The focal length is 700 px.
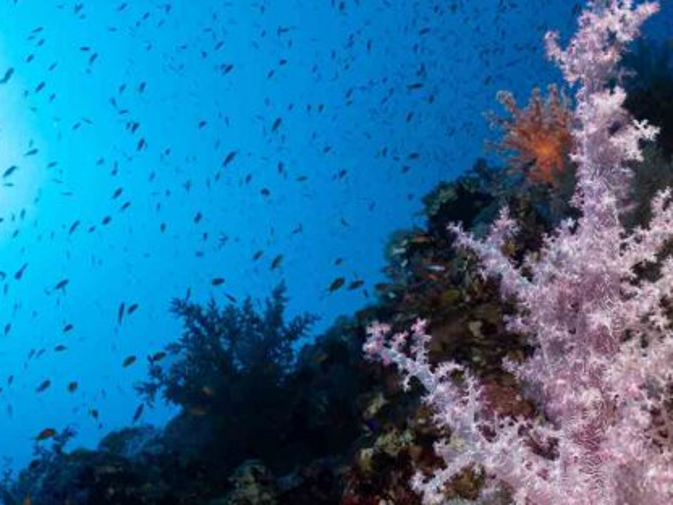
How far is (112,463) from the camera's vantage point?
524 inches

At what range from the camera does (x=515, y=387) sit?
602cm

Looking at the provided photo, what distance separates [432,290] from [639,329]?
480 centimetres

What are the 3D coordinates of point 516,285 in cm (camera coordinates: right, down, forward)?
(101, 19, 381)

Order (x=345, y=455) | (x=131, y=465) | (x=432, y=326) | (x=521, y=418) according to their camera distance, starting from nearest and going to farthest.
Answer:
(x=521, y=418) → (x=432, y=326) → (x=345, y=455) → (x=131, y=465)

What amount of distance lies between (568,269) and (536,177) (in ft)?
14.9

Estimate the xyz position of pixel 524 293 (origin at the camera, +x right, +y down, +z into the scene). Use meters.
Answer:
(1.06, 0.24, 3.80)

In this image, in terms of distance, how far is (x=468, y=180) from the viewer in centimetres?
1262

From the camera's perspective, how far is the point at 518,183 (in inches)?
363

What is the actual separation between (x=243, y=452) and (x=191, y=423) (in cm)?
255

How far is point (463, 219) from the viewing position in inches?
465

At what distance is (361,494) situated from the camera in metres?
7.39

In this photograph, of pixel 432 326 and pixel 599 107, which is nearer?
pixel 599 107

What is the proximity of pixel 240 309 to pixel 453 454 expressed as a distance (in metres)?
12.6

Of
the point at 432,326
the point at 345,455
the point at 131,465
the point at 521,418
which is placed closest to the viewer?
the point at 521,418

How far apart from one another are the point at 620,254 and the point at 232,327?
12445 mm

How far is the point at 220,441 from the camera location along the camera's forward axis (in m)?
14.4

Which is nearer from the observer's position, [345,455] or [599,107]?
[599,107]

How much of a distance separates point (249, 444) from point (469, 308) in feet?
25.9

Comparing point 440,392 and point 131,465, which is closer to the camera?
point 440,392

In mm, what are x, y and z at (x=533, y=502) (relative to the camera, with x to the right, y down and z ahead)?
(1022, 1291, 3376)

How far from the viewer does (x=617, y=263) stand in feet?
11.6

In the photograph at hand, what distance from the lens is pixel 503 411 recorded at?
5.69m
